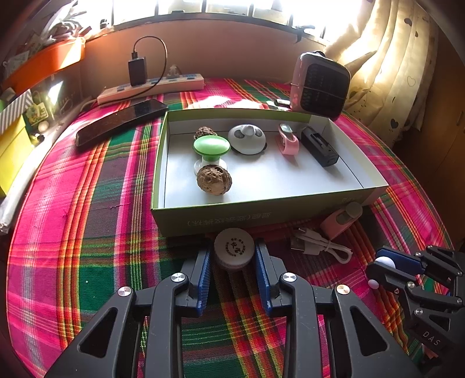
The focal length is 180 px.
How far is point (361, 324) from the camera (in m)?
0.045
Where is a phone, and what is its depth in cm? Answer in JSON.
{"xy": [122, 122], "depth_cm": 21.5}
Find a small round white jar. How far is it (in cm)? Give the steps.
Position in the image: (234, 254)
Edges: (214, 252), (254, 245)
Size in the image = sqrt((254 - 214)**2 + (252 - 245)**2) = 41 px
Actual size ~ 2.6 cm
Depth = focal length * actual size / size in the image = 180 * 2.6 / 41 = 11.4 cm
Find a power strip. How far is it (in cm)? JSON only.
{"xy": [181, 85], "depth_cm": 33.0}
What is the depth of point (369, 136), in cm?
33.7
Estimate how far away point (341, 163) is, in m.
0.219
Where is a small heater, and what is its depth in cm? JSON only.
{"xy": [321, 86], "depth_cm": 25.1}
